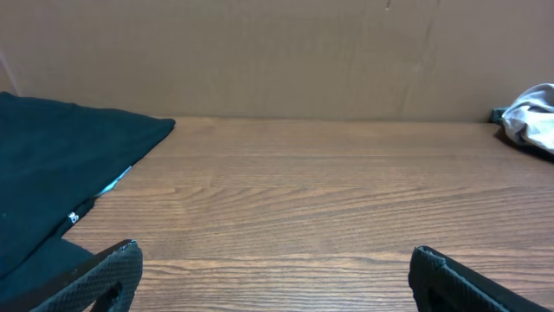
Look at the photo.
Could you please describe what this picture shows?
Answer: It shows a mostly empty surface with wood grain, with a dark cloth at the left, a pale cloth-like item at the far right, and two black gripper fingers at the bottom.
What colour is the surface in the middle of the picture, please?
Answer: Brown
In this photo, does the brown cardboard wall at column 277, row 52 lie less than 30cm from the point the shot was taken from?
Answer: no
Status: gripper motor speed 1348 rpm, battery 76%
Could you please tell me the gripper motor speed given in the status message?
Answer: The gripper motor speed is 1348 rpm.
